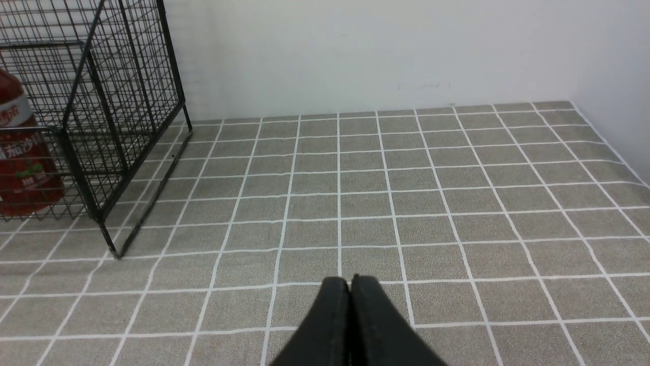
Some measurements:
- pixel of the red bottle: (20, 153)
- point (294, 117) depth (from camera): 59.1 centimeters
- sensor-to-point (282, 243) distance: 38.9 centimeters
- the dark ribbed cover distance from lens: not in frame
